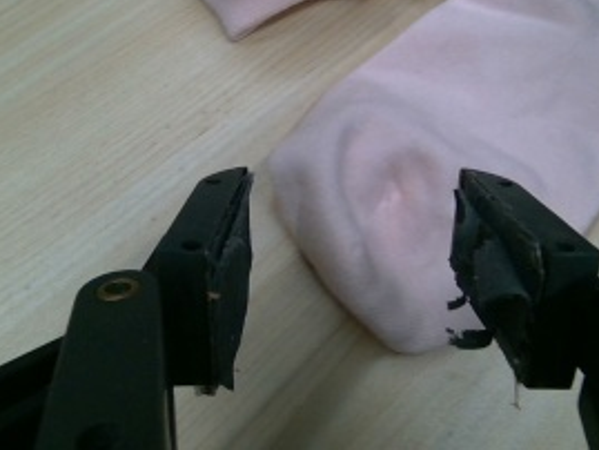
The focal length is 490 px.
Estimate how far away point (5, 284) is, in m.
0.120
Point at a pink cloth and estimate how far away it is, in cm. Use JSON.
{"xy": [533, 85], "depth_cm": 15.8}
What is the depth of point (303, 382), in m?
0.117
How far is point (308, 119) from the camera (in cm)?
14.7
